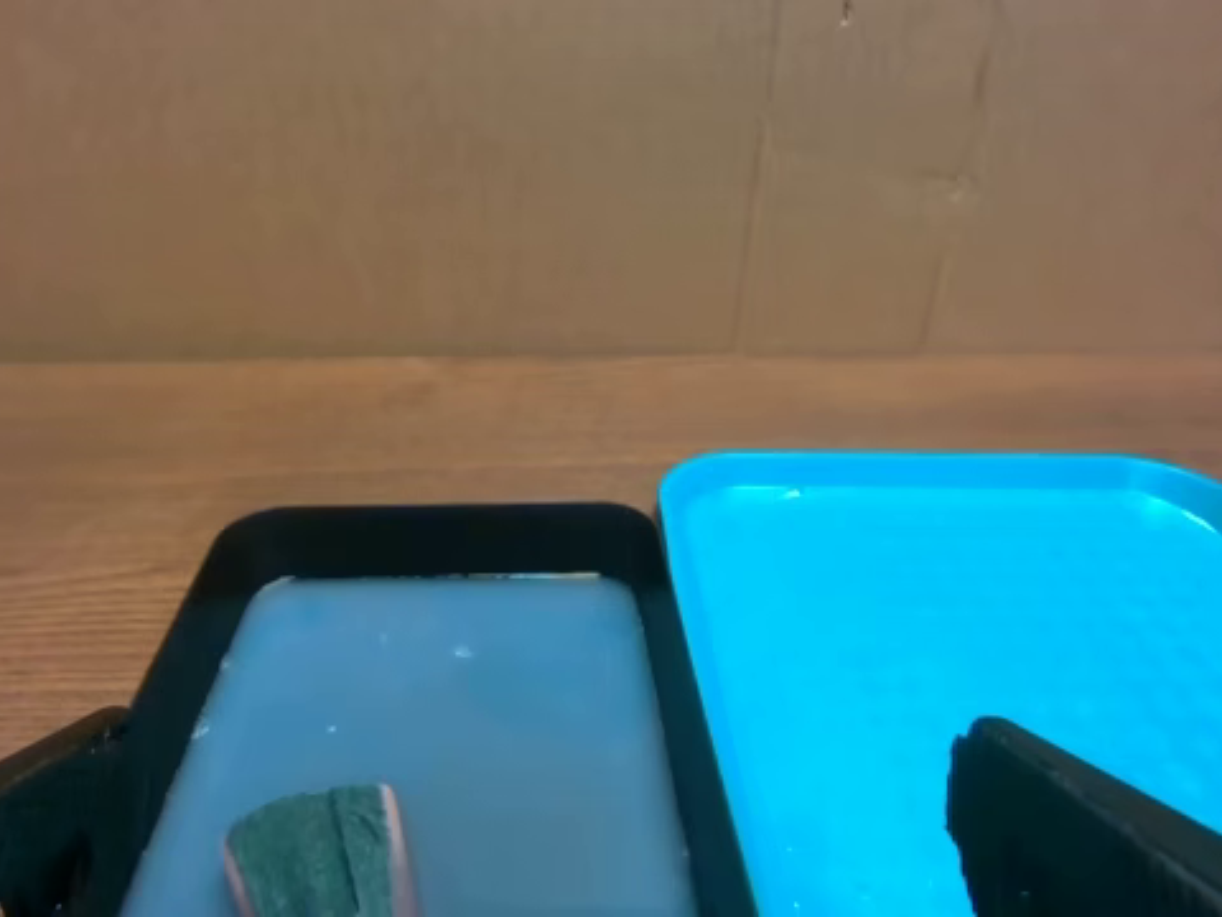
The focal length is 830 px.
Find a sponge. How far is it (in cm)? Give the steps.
Position in the image: (314, 852)
Edge pixels: (225, 850), (406, 850)
Size in the image = 406 - 225 = 181 px
Real size: about 5.1 cm
Depth = focal length * real size / size in the image = 830 * 5.1 / 181 = 23.4 cm
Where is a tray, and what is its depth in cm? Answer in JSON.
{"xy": [1073, 594], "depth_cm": 37.4}
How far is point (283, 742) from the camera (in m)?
0.297
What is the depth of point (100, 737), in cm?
8.5
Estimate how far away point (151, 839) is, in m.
0.262
